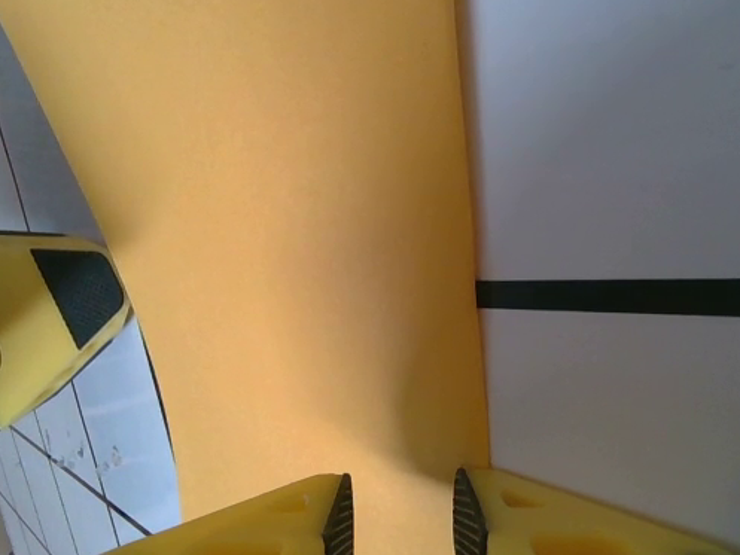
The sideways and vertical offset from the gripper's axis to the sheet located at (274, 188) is 0.021 meters to the left and 0.044 meters up.
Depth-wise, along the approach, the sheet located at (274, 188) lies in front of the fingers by 0.022 meters.
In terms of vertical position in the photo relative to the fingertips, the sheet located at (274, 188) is further up.
